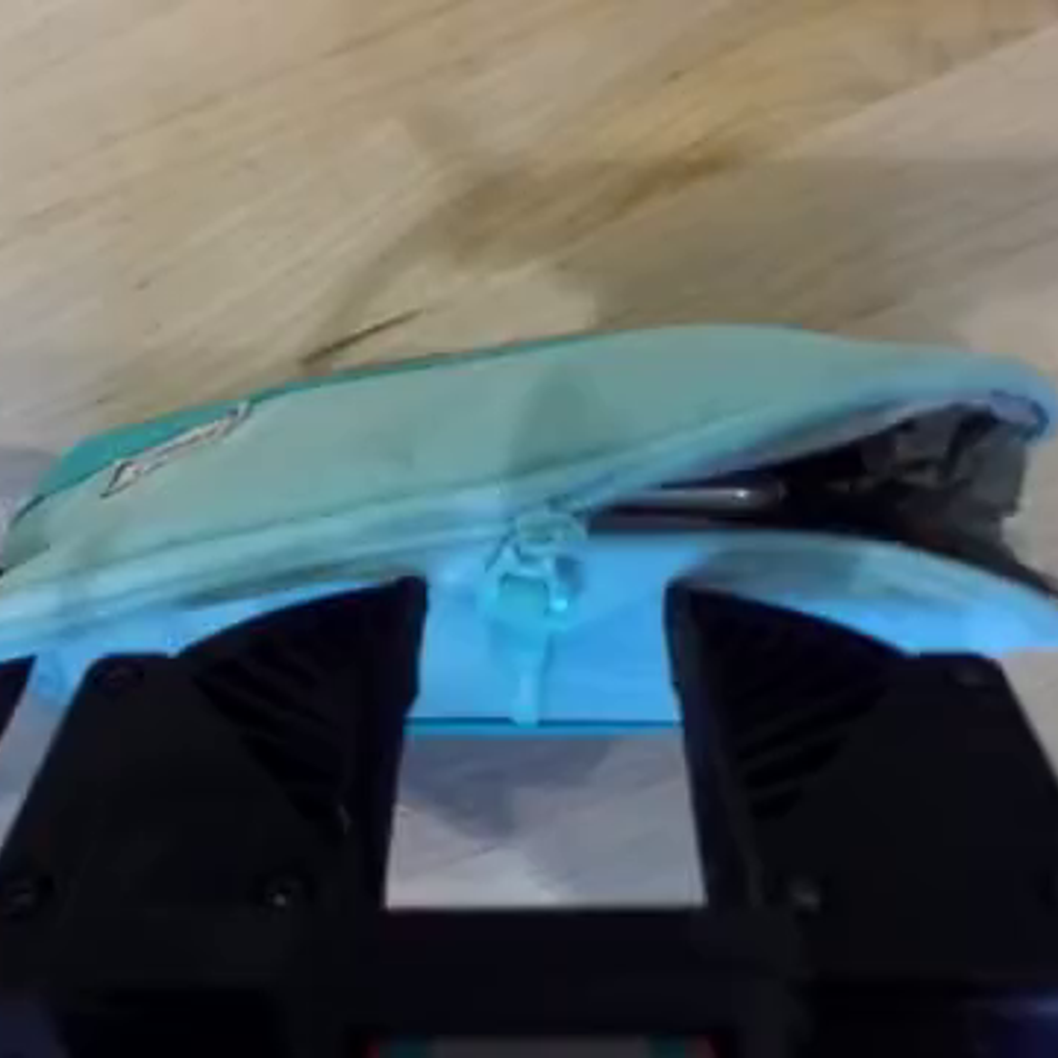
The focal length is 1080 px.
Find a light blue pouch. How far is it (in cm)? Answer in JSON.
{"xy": [451, 468], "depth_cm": 20.8}
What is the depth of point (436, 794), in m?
0.283
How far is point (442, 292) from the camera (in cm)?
27.2
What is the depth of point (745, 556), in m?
0.212
